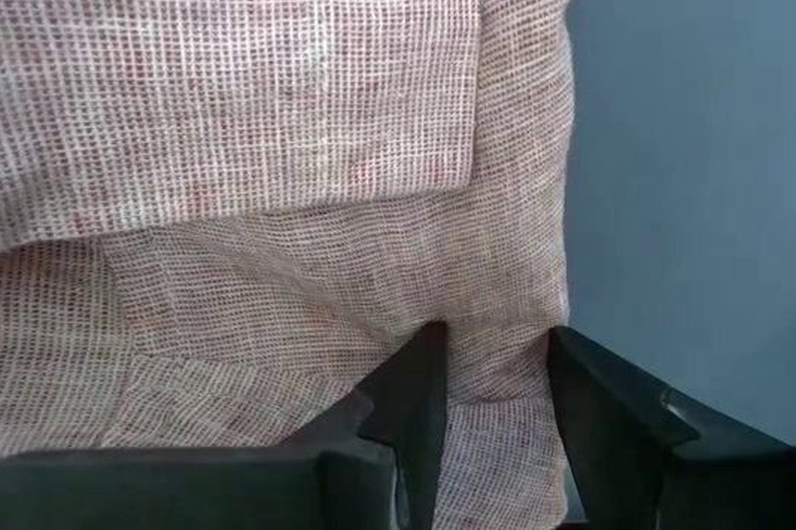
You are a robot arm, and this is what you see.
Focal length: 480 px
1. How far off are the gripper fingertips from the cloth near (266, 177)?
0.060 m
